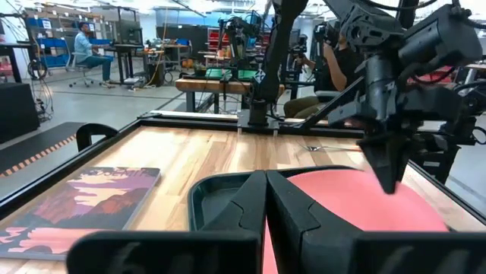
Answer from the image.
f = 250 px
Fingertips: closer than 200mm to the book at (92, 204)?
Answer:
No
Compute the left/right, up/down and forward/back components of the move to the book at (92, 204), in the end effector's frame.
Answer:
Left by 252mm, down by 173mm, forward by 229mm
